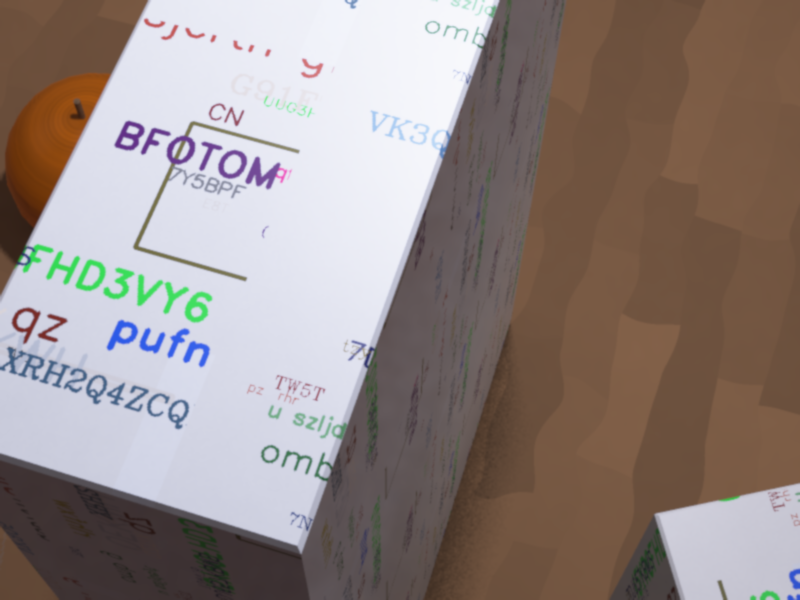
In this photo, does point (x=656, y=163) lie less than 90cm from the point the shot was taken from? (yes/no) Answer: Yes.
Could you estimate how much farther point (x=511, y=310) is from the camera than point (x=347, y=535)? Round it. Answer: 30cm.
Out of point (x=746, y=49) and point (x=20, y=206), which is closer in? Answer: Point (x=20, y=206).
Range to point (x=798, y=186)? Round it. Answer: 59cm.
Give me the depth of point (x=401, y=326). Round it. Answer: 24cm.
